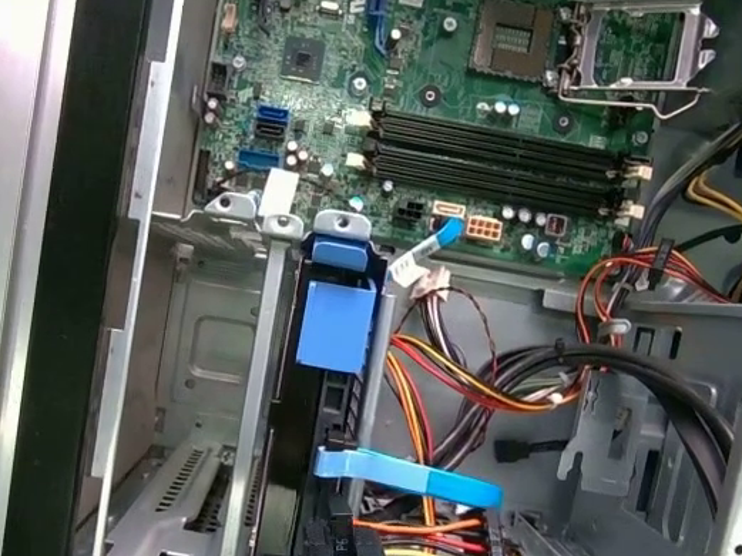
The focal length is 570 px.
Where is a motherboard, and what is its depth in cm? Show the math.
Location: (408, 96)
Edges: (210, 67), (652, 134)
Size in the image = √((652 − 210)² + (134 − 67)²) = 447 px
True size ≈ 24.3 cm
Depth = focal length × true size ÷ size in the image = 570 × 24.3 ÷ 447 = 31.0 cm
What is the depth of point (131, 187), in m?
0.160
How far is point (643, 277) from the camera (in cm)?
30.3
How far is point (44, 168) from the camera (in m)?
0.324
